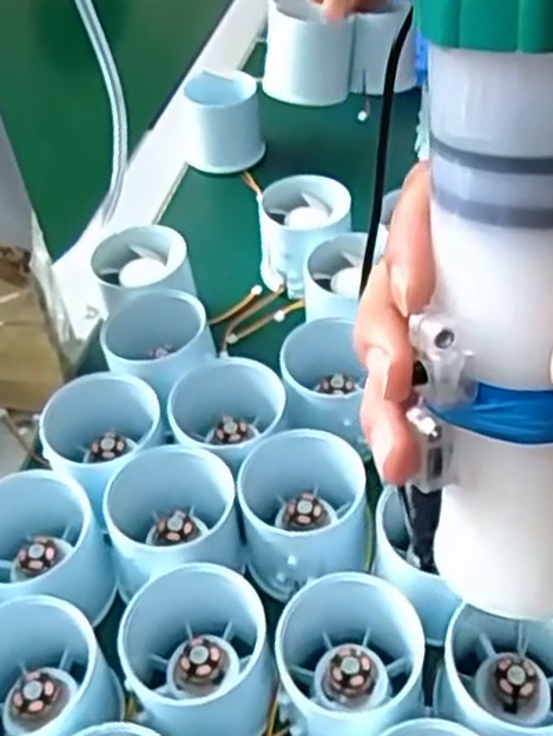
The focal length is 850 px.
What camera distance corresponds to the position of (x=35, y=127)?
133.8cm

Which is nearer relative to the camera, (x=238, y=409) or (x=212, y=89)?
(x=238, y=409)

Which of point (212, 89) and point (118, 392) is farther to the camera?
point (212, 89)

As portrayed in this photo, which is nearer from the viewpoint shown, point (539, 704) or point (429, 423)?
point (429, 423)

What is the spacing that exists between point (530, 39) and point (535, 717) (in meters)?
0.247

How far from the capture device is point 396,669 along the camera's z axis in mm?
341

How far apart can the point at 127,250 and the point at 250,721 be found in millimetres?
253

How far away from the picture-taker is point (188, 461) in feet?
1.220

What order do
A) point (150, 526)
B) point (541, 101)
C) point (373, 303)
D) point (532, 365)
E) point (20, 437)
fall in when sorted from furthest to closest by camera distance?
1. point (20, 437)
2. point (150, 526)
3. point (373, 303)
4. point (532, 365)
5. point (541, 101)

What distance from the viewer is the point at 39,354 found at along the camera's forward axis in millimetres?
414

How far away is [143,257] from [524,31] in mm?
333

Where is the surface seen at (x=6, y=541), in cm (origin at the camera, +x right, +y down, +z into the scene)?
(-11.5, 7.3, 38.0)

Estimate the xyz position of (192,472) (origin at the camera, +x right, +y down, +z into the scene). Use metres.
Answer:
(-0.035, 0.044, 0.376)

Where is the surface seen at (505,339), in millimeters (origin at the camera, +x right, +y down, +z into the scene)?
(58, -8, 212)

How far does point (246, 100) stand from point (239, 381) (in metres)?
0.253

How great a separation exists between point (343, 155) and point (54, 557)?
36.7cm

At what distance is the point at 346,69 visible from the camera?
541 mm

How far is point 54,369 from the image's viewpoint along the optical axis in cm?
41.9

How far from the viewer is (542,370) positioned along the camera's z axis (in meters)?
0.213

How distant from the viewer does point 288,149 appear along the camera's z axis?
61.4 cm

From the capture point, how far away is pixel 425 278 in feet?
0.722

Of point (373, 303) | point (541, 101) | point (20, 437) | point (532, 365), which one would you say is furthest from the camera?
point (20, 437)

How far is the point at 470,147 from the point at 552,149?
0.019 metres
